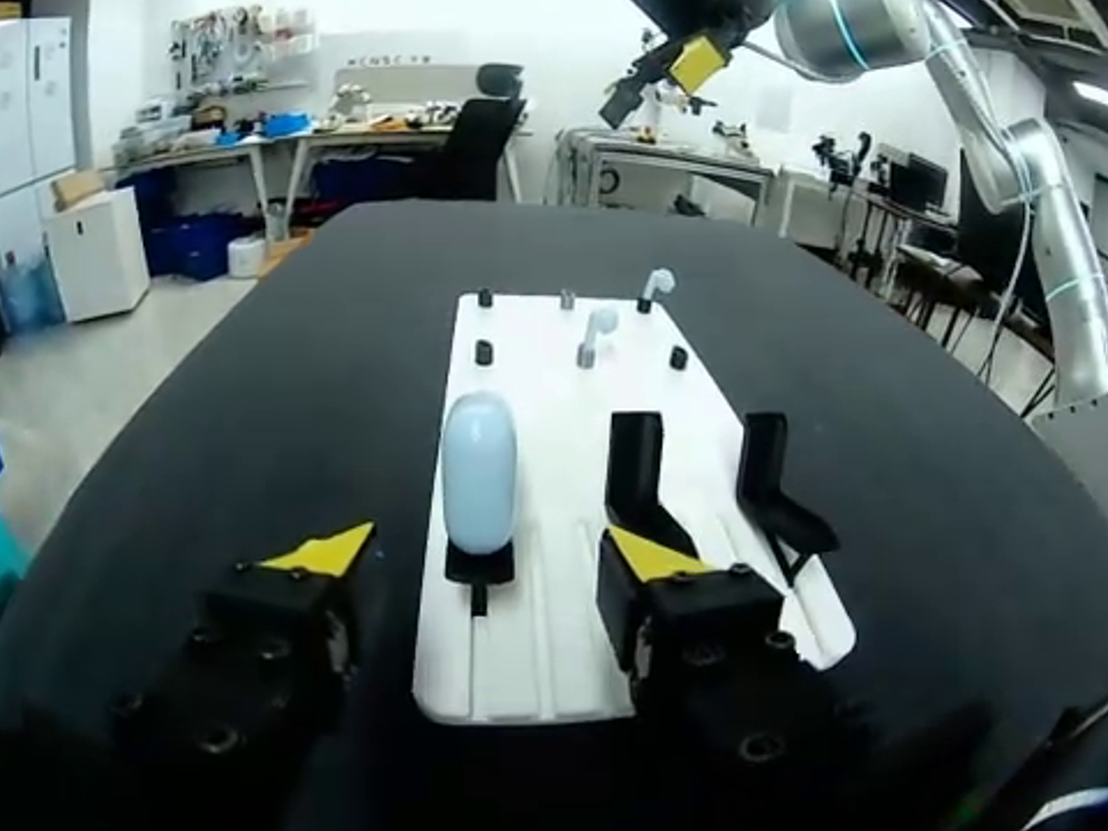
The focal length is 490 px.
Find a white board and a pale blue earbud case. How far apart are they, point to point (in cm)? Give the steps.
White board: pixel (534, 679), depth ≈ 12.4 cm
Pale blue earbud case: pixel (481, 472), depth ≈ 13.9 cm
Difference in the image plane ≈ 6.7 cm
Depth difference = 13.9 − 12.4 = 1.5 cm
Total distance = √(difference in the image plane² + depth difference²) = √(6.7² + 1.5²) = 6.9 cm
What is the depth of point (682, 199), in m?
2.970
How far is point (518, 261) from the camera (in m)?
0.469
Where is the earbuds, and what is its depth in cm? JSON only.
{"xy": [601, 324], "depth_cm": 27.7}
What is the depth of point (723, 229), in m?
0.675
